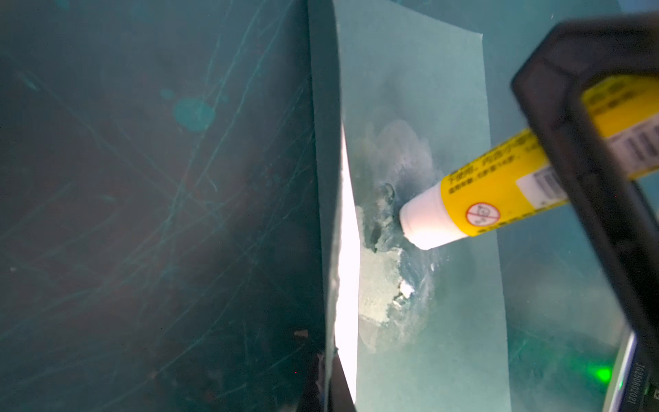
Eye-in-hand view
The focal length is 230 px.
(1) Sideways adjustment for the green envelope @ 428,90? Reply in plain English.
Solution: The lateral move that lines the hand up with the green envelope @ 428,90 is 53 mm to the right.
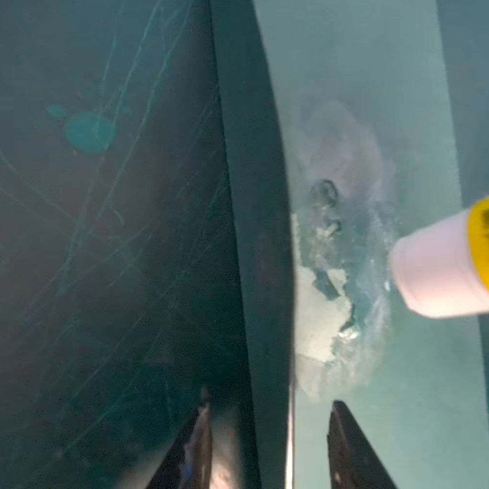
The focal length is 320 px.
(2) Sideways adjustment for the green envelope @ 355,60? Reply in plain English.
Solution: The lateral move that lines the hand up with the green envelope @ 355,60 is 33 mm to the right.
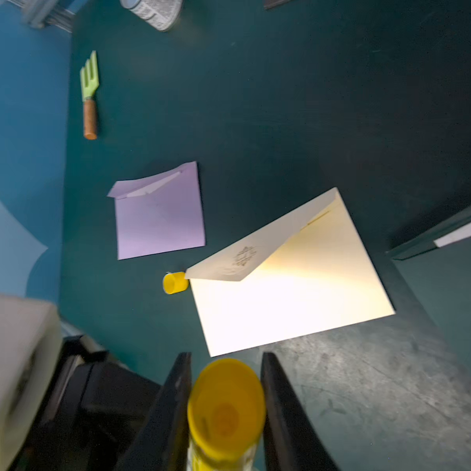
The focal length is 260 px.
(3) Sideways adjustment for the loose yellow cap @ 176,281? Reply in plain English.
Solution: The lateral move that lines the hand up with the loose yellow cap @ 176,281 is 65 mm to the left.
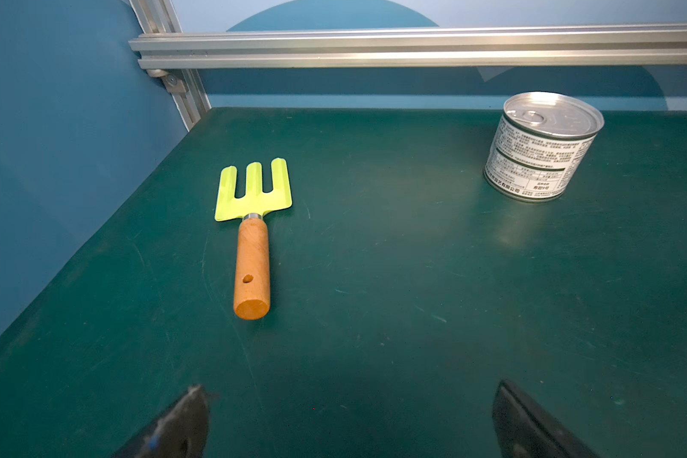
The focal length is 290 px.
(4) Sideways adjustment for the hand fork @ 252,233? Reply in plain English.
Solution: The lateral move that lines the hand up with the hand fork @ 252,233 is 76 mm to the left.
